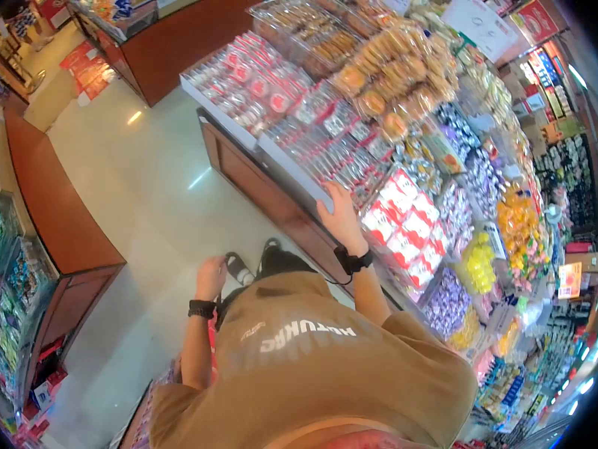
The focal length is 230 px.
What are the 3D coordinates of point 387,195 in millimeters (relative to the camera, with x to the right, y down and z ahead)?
(269, -87, 654)

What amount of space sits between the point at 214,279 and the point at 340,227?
337 mm

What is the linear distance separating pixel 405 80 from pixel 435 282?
0.80 m

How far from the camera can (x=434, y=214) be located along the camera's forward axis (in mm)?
695

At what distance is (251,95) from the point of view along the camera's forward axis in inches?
24.93

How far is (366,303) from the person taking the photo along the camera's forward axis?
0.47 metres

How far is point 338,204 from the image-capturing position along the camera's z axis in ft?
1.59

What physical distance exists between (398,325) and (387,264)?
1.544ft

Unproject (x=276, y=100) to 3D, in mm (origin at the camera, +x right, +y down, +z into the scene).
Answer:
(-63, -373, 618)

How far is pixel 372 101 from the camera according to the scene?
57.2 cm

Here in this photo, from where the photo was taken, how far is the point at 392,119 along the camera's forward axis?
556 millimetres

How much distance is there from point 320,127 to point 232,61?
1.211ft

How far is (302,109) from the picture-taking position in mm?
592

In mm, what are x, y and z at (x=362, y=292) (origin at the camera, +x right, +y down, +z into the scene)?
(137, 145, 465)

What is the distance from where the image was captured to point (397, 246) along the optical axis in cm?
63.5

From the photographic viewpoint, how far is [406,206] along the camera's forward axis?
66.7 centimetres

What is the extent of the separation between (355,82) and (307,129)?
201mm

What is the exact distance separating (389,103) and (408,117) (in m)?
0.07
